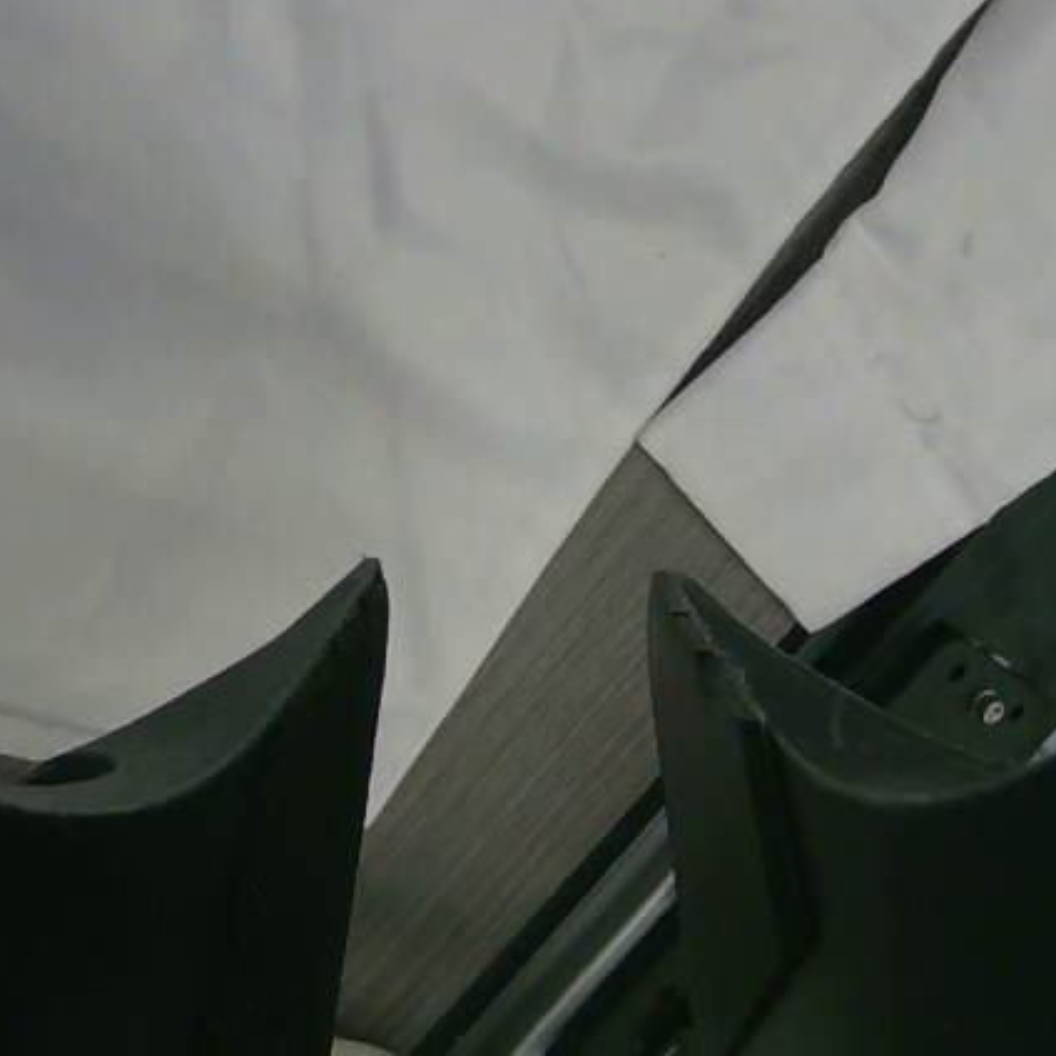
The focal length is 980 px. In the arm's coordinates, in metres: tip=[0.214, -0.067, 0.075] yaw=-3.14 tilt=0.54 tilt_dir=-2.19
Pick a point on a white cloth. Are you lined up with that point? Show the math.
White cloth: at (250, 237)
Spot straight below the gripper: (425, 426)
Offset right in the picture ≈ -0.031 m
Offset up in the picture ≈ 0.042 m
Picture right, in the arm's axes = (cos(yaw), sin(yaw)) = (cos(-3.14), sin(-3.14)) = (-1.000, -0.002)
Picture up, in the arm's axes = (-sin(yaw), cos(yaw)) = (0.002, -1.000)
Move = offset right × picture right + offset up × picture up = -0.031 × (-1.000, -0.002) + 0.042 × (0.002, -1.000) = (0.031, -0.042) m
Goal = tip + move = (0.214, -0.067) + (0.031, -0.042) = (0.245, -0.109) m
Distance to move = √(0.031² + (-0.042)²) = 0.052 m
Lined up (within 0.02 m)? 0.052 ≥ 0.02, so no
